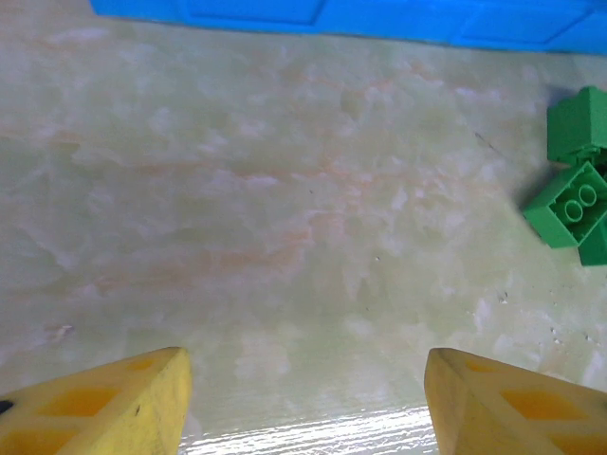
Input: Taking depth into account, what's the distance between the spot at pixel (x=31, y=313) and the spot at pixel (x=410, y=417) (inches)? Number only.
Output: 7.9
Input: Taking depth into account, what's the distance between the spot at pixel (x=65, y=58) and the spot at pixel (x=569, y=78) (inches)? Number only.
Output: 13.0
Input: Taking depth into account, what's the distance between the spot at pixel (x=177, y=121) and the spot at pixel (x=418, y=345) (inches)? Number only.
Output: 7.3
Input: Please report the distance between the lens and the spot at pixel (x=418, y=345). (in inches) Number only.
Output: 8.4
